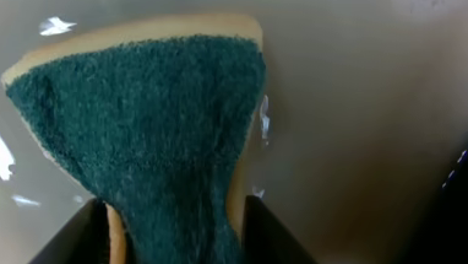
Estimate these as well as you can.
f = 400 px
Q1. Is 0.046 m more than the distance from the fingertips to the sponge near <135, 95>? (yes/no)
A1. Yes.

